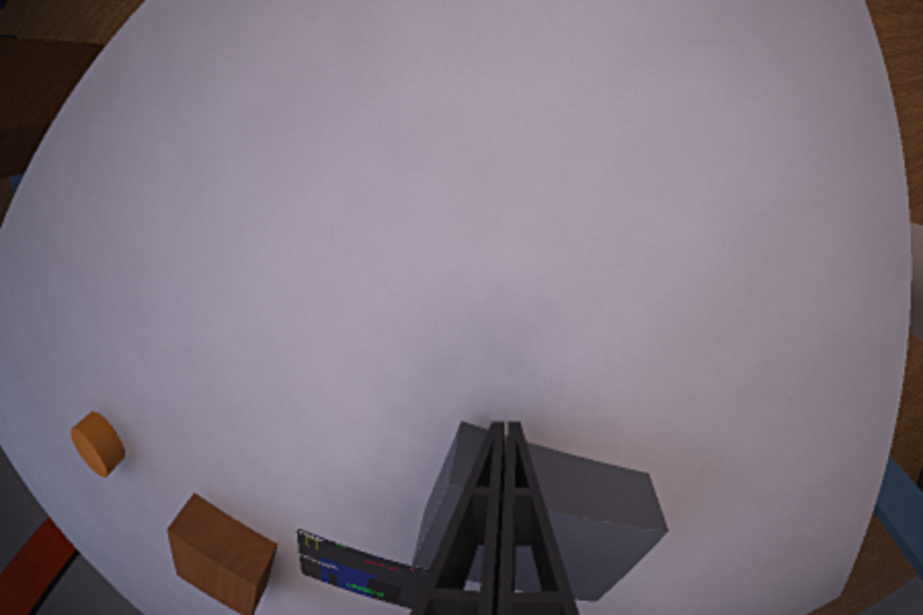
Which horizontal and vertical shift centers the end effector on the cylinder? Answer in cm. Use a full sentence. The end effector points straight at the cylinder after shifting 24.6 cm left and 6.2 cm down.
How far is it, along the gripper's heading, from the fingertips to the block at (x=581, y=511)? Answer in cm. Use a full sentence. The remaining forward travel before the fingers are even with the block at (x=581, y=511) is 0.8 cm.
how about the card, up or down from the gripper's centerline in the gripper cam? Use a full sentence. The gripper, to aim squarely at the card, must move in the image down.
